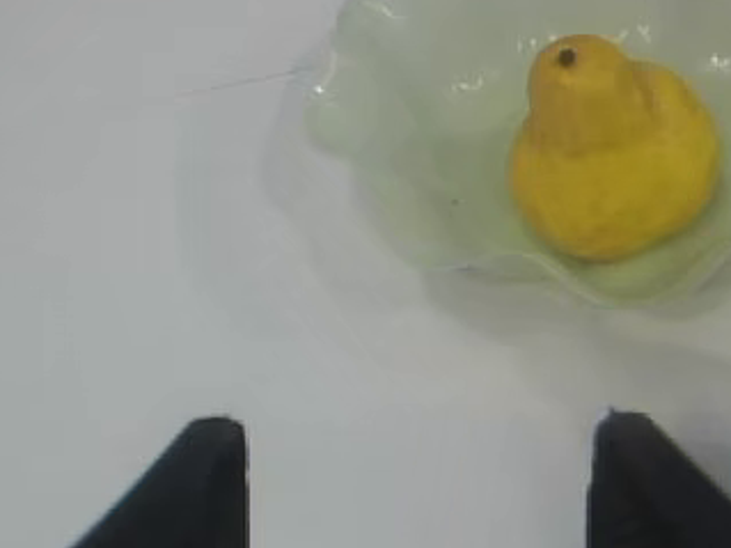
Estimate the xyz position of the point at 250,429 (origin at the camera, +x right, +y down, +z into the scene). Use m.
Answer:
(-0.040, 0.054, 0.397)

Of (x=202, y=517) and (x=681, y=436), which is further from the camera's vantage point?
(x=681, y=436)

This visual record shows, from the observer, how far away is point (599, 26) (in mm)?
480

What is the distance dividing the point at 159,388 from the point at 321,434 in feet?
0.213

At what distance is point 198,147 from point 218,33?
76 mm

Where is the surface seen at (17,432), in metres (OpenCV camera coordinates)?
(-0.124, 0.056, 0.411)

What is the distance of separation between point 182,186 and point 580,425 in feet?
0.647

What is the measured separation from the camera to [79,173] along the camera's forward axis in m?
0.488

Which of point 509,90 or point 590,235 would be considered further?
point 509,90

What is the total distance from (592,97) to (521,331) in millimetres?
91

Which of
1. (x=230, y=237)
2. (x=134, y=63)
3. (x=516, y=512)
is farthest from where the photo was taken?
(x=134, y=63)

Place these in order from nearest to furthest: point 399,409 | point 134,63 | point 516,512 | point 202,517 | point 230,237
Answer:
point 202,517 → point 516,512 → point 399,409 → point 230,237 → point 134,63

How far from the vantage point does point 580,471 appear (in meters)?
0.368

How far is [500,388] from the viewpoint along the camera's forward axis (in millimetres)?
391

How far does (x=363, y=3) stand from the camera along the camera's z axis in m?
0.448

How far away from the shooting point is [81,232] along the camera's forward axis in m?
0.466

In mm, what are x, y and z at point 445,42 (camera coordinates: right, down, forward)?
(34, -97, 467)

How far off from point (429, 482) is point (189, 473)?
27.7 cm

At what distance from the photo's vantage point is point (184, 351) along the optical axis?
0.421 metres

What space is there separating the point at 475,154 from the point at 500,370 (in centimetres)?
10.1

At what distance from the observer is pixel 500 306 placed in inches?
16.21

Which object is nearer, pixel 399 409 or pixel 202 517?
pixel 202 517

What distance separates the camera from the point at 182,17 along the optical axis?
0.545 meters
